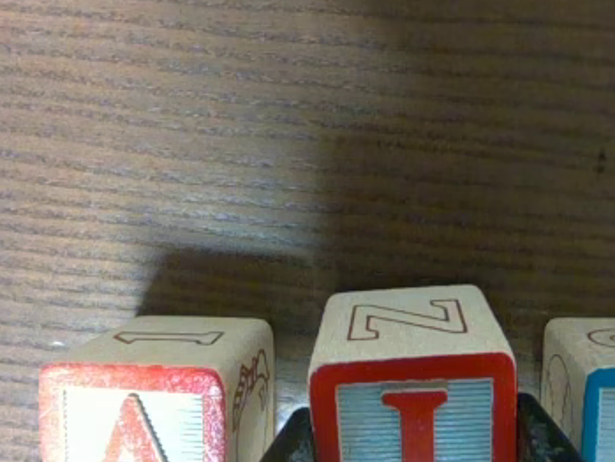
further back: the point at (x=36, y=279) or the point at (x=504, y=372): the point at (x=36, y=279)
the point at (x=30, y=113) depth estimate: 4.9 inches
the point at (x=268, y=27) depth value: 4.5 inches
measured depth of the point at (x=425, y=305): 3.9 inches
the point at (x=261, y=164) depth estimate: 4.6 inches
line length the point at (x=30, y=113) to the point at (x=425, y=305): 3.4 inches
